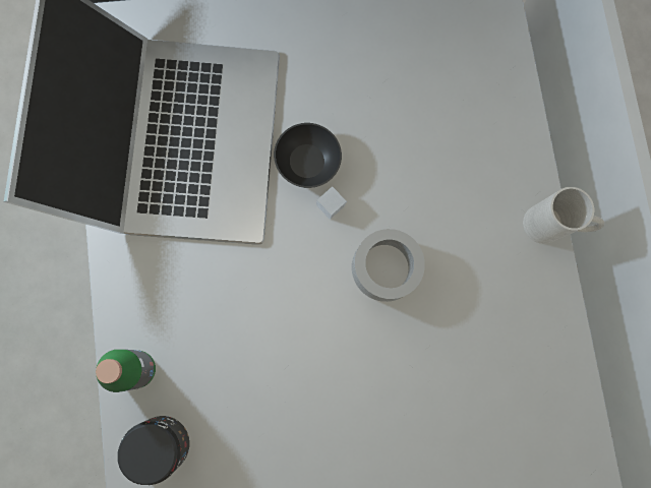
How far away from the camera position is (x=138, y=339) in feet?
3.276

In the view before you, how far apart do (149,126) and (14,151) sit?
0.790 ft

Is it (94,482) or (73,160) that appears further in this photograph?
(94,482)

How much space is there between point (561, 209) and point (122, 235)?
71.1cm

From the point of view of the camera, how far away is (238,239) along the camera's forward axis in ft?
3.360

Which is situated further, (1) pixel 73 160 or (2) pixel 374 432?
(2) pixel 374 432

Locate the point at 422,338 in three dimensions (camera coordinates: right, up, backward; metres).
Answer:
(0.155, -0.150, -1.027)

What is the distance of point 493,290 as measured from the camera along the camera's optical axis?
104.9cm

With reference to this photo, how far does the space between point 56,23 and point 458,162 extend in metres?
0.651

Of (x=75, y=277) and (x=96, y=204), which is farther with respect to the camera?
(x=75, y=277)

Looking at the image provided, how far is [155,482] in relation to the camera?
0.858 m

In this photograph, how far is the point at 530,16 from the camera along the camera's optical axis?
4.256 ft

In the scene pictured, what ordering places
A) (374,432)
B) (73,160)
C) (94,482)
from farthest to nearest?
1. (94,482)
2. (374,432)
3. (73,160)

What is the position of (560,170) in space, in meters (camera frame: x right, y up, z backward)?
(0.455, 0.143, -1.248)

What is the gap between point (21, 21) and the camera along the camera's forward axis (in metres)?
1.984

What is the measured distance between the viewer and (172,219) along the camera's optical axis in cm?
102.3

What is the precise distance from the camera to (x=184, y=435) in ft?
3.087

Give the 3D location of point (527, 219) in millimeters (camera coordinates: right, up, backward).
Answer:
(330, 41, -1053)

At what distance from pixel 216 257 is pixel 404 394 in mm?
367

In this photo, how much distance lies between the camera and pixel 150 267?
1.019 metres

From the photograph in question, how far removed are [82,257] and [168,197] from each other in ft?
3.155

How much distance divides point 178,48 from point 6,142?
1094 millimetres

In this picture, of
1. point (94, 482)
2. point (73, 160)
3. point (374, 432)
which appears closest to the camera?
point (73, 160)
